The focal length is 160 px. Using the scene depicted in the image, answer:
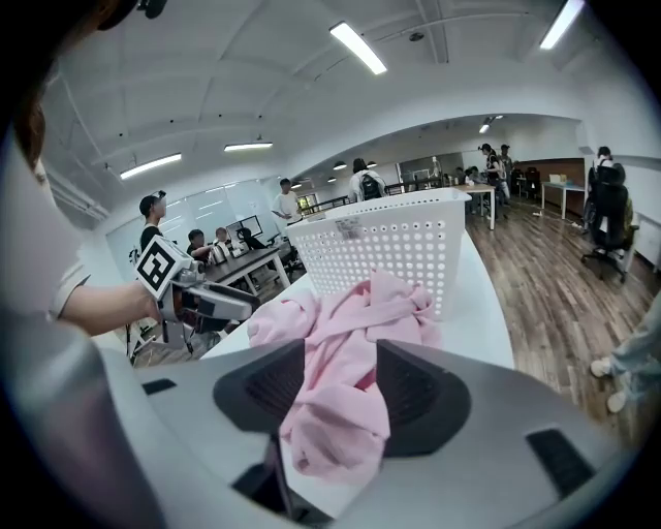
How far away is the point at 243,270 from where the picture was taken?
3.715 feet

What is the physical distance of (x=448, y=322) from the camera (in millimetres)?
248

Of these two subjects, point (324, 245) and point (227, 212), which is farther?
point (227, 212)

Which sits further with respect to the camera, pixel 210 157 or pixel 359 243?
pixel 210 157

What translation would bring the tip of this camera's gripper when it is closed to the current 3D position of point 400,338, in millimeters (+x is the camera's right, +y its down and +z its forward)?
(86, 38, 65)

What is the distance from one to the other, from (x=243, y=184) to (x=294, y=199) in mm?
2388

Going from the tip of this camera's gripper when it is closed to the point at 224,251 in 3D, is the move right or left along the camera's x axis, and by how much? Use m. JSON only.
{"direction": "left", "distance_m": 1.481}

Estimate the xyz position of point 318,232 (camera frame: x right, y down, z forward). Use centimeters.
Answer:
(-3.2, -5.9, 29.5)

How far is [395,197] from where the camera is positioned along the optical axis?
417mm

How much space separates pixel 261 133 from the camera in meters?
3.560

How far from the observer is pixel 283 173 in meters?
4.823

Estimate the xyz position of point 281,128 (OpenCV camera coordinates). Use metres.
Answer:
(-1.635, -4.087, 3.701)

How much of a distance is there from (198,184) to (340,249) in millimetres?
5049

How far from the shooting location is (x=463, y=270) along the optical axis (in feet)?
1.212

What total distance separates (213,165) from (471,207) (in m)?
7.110

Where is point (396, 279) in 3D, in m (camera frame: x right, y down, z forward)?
(0.090, 0.024, 0.221)

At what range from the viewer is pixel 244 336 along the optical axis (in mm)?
372

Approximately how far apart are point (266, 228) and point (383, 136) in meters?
4.173

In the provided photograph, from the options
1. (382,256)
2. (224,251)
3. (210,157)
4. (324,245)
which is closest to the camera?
(382,256)

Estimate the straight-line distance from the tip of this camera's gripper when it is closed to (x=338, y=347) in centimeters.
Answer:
8.9

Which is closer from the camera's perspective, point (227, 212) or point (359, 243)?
point (359, 243)

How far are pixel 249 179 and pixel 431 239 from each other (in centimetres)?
538.3

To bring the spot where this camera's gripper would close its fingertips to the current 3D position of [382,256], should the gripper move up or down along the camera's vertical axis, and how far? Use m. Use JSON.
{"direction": "up", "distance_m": 0.064}

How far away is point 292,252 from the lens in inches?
89.89

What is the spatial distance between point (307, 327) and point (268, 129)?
552.2 cm

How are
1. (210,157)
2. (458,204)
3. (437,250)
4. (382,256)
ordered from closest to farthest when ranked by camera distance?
(458,204), (437,250), (382,256), (210,157)

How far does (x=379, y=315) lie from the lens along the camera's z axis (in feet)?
0.629
